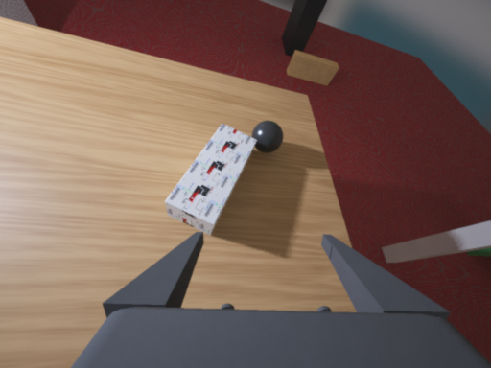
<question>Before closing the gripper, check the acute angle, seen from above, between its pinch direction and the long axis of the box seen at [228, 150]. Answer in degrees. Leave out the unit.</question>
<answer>70</answer>
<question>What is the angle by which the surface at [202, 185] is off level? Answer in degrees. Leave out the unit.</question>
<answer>0</answer>
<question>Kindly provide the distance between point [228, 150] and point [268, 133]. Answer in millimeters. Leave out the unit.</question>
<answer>93</answer>
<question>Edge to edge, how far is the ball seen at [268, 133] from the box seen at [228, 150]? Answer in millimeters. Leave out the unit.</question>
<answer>12</answer>
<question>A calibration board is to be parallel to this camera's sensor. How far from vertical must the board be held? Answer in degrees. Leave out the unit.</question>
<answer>56</answer>
